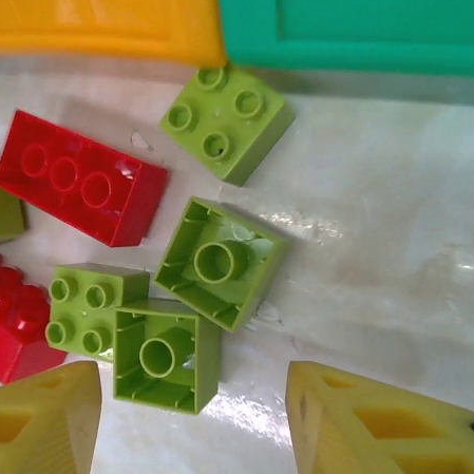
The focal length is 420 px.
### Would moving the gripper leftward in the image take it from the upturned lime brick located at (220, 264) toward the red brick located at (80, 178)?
Yes.

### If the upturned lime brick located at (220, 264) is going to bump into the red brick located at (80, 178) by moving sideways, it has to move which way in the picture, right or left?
Left.

